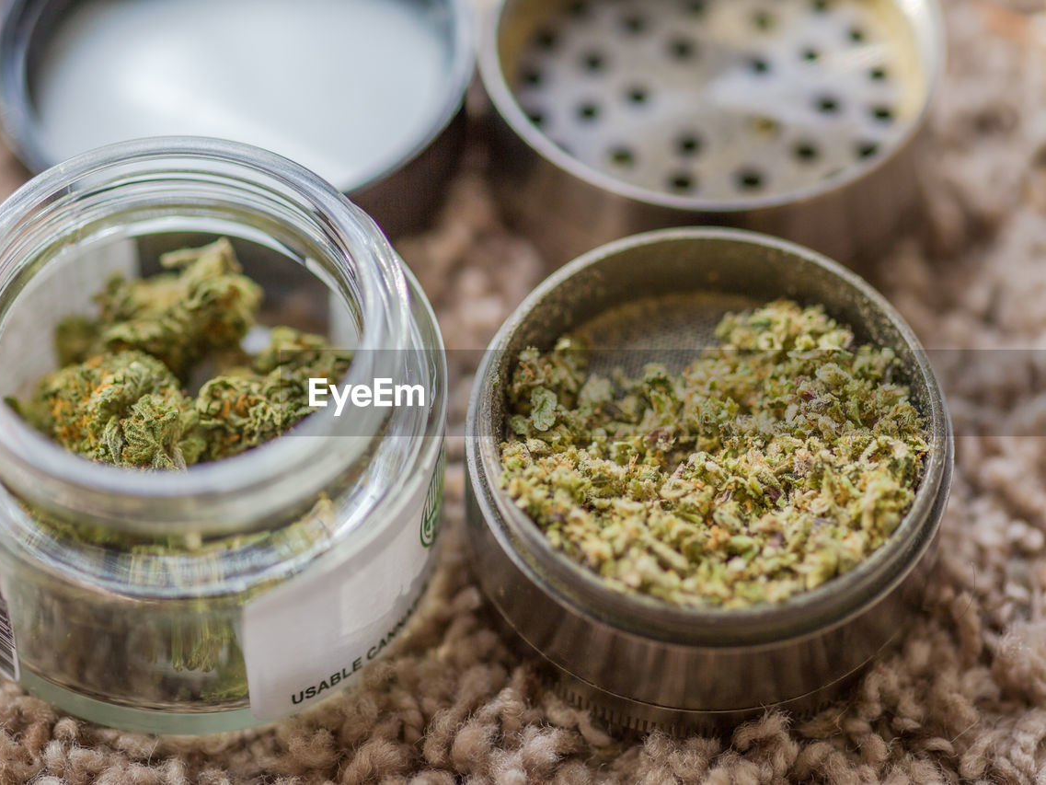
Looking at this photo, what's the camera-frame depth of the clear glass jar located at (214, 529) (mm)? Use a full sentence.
From the look of it, the clear glass jar located at (214, 529) is 220 mm from the camera.
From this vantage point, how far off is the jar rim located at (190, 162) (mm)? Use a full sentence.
The jar rim located at (190, 162) has a depth from the camera of 243 mm.
